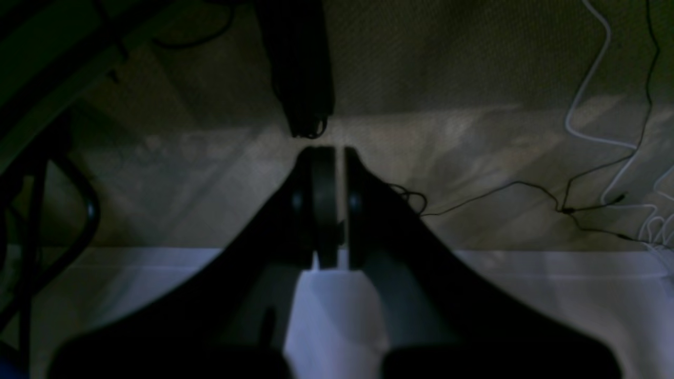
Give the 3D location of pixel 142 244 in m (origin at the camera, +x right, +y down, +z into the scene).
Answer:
(-0.853, 0.239, 1.258)

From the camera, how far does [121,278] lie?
49.21 inches

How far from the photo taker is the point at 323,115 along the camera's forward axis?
64.3 centimetres

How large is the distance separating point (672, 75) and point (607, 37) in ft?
0.606

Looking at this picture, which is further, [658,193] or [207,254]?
[207,254]

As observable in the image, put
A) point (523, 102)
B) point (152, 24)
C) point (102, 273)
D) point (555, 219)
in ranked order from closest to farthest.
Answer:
point (152, 24)
point (523, 102)
point (555, 219)
point (102, 273)

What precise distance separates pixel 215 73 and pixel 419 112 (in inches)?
18.31

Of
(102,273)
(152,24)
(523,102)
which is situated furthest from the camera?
(102,273)

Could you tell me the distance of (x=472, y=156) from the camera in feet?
2.463

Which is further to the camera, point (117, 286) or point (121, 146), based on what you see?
point (117, 286)

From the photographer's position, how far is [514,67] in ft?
1.881

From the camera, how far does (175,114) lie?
0.729 metres

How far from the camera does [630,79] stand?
0.575 metres

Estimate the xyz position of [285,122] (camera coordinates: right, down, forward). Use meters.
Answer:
(-0.130, -0.167, 0.719)

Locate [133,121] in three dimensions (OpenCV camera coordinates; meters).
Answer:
(-0.540, -0.180, 0.758)

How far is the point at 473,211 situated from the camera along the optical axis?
919 millimetres

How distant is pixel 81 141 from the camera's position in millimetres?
824

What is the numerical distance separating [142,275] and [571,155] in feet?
5.271

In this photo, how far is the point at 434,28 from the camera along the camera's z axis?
1.735 feet

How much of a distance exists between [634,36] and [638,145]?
309 millimetres

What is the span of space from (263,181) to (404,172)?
1.396ft

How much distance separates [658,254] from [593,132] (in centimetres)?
79.6
